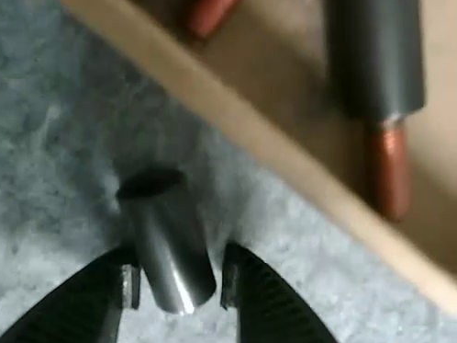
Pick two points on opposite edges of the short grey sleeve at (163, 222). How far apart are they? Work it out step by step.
Actual size: about 4.2 cm
Edges: (144, 168), (194, 310)
Apparent size = sqrt((194 - 144)^2 + (310 - 168)^2) = 151 px
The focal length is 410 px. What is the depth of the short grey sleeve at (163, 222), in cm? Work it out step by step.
Distance from the camera = focal length * actual size / apparent size = 410 * 4.2 / 151 = 11.4 cm
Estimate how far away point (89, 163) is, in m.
0.118
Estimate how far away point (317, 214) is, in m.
0.131
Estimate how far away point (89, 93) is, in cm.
11.2
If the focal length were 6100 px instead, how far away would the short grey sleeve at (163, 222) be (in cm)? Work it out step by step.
Distance from the camera = focal length * actual size / apparent size = 6100 * 4.2 / 151 = 169.7 cm
